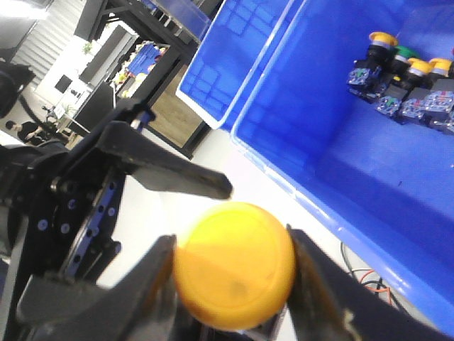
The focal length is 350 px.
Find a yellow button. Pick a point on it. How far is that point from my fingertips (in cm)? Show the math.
Where the fingertips would meet: pixel (233, 258), depth ≈ 11.7 cm
Yellow button: pixel (234, 264), depth ≈ 10.2 cm
Ahead = object depth - fingertip depth = 10.2 - 11.7 = -1.5 cm
Right of the fingertips ≈ 0.0 cm
Down from the fingertips ≈ -0.2 cm
Straight-line distance = sqrt(ahead^2 + right^2 + down^2) = sqrt((-1.5)^2 + 0.0^2 + (-0.2)^2) = 1.5 cm
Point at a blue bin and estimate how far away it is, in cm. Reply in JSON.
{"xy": [374, 177], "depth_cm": 47.1}
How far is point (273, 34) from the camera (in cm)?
54.8
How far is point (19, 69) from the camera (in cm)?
17.5
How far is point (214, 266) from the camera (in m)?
0.102
